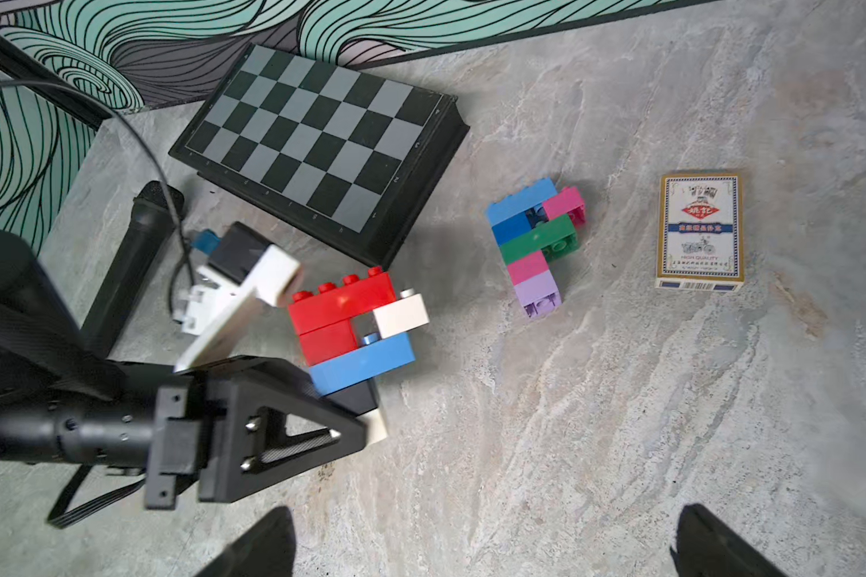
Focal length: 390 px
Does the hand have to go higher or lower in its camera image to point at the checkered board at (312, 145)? up
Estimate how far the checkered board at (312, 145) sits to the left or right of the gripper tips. left by 18.6cm
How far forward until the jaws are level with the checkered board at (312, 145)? 38.5cm
